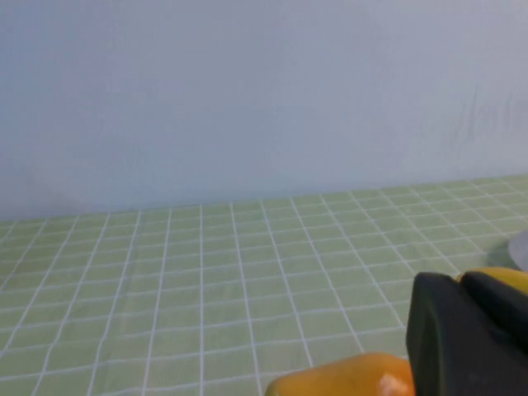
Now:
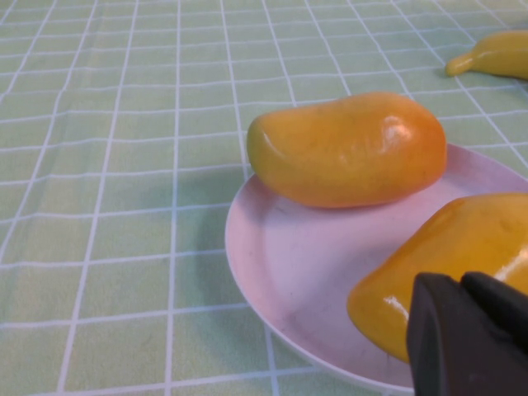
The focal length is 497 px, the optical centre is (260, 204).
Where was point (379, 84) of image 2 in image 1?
[376, 318]
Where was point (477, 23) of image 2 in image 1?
[456, 251]
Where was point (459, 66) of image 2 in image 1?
hidden
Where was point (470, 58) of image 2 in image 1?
hidden
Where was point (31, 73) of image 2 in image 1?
[76, 321]
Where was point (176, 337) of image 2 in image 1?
out of view
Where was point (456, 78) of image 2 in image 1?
hidden
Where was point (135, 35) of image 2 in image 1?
[165, 277]
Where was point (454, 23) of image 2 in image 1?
[437, 252]
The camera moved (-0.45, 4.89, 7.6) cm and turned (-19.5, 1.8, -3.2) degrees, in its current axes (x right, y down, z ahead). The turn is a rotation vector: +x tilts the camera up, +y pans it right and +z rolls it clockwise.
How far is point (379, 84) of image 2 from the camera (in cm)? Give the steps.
Same point in image 1: (376, 318)
Lens distortion: small
With the camera's turn undone = (376, 318) rotated by (19.5, -1.8, 3.2) degrees = (356, 152)
Shift in y = 152 - 84 = 68 px
Pixels from centre = 152 - 204 = -52 px
Depth = (focal length × move down - pixels from centre × move ahead) / shift = (497 × 4.89 - (-52) × 7.6) / 68 = (2430.33 - (-395.2)) / 68 = 2825.53 / 68 = 41.6 cm
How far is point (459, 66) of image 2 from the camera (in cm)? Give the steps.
Same point in image 1: hidden, so can't triangulate
Depth ≈ 42.5 cm
